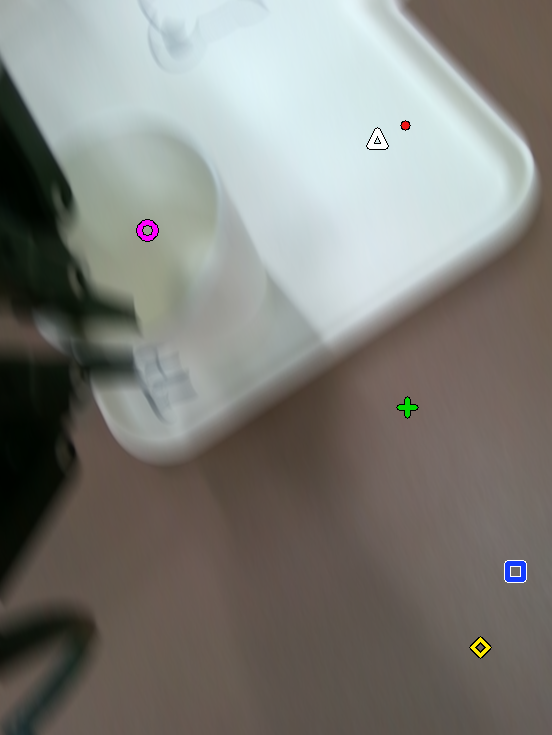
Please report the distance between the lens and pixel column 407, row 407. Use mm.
Looks like 191 mm.

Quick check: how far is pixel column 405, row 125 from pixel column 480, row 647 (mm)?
They're about 224 mm apart.

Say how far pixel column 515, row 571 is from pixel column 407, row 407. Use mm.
About 75 mm apart.

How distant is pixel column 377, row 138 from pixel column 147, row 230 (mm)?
Straight line: 114 mm.

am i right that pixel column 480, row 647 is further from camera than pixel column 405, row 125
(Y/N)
N.

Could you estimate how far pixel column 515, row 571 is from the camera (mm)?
Roughly 172 mm.

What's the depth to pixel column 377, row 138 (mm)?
Maybe 206 mm.

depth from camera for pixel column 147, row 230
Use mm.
Approximately 191 mm.

